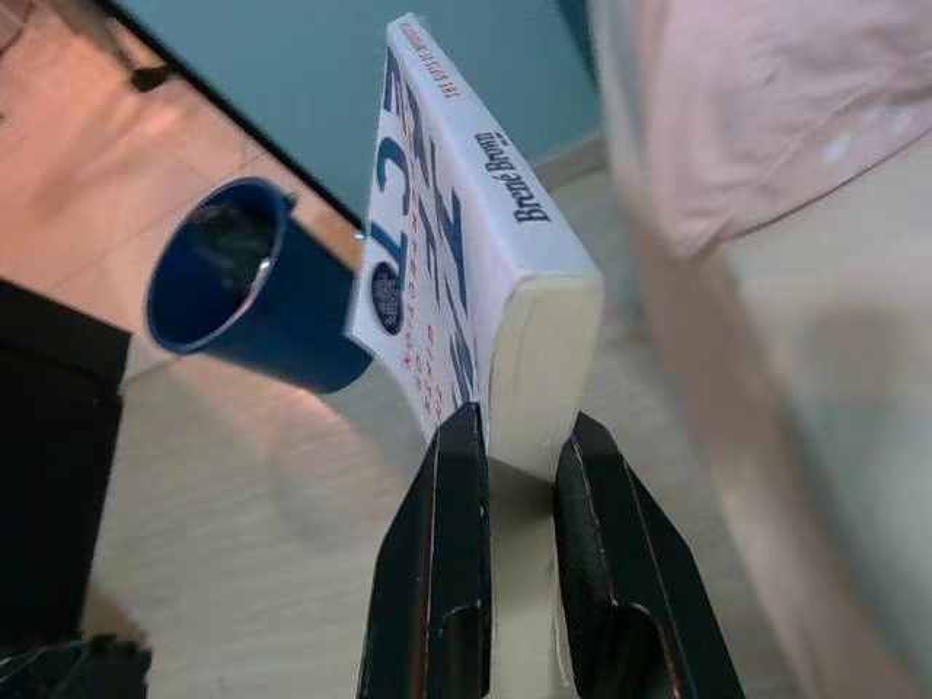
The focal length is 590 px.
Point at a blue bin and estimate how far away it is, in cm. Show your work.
Location: (283, 334)
Edge pixels: (247, 368), (292, 204)
Span in pixels = √((292 − 247)² + (368 − 204)²) = 170 px
Physical span ≈ 26.7 cm
Depth = focal length × physical span / span in pixels = 590 × 26.7 / 170 = 92.7 cm
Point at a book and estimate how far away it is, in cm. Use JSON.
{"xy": [457, 217], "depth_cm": 10.5}
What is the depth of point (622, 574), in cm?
6.8
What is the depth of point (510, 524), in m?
0.091
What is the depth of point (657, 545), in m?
0.071
